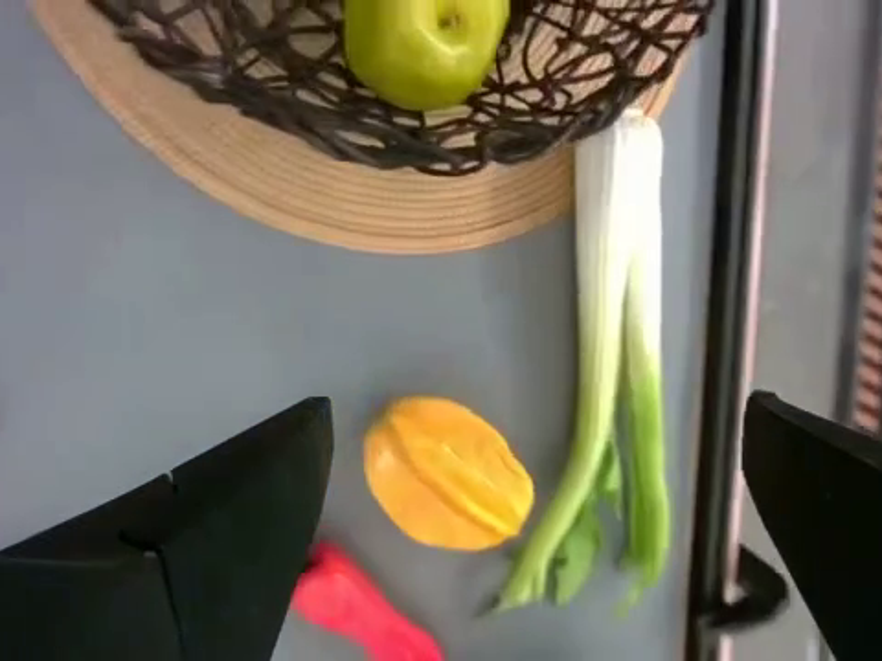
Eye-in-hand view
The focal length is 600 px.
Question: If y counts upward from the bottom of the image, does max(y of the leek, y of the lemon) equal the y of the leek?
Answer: yes

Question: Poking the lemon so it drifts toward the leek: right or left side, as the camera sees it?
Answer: left

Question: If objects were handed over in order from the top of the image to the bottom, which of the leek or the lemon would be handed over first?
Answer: the leek

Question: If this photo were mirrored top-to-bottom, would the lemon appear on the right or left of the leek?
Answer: left

